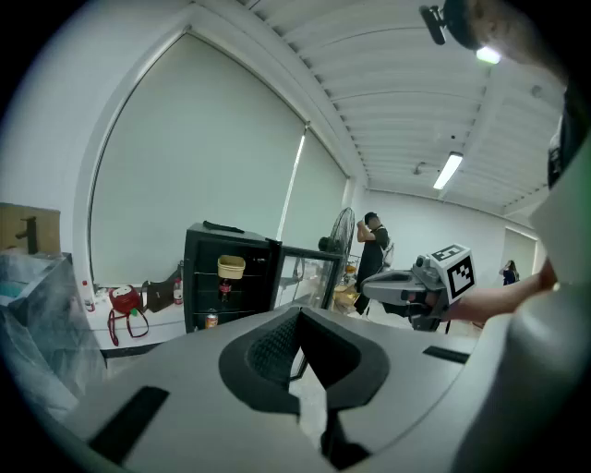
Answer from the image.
the can at (x=211, y=319) depth (from camera) (centimeters): 57.0
farther of the dark bottle at (x=224, y=289) and point (x=224, y=153): point (x=224, y=153)
point (x=176, y=190) range from camera (centimeters): 83.0
point (x=277, y=199) range from camera (centimeters): 163.5
nearest pick (point (x=252, y=167), point (x=331, y=141)): point (x=252, y=167)
point (x=339, y=157) distance from viewpoint (centimeters): 251.8
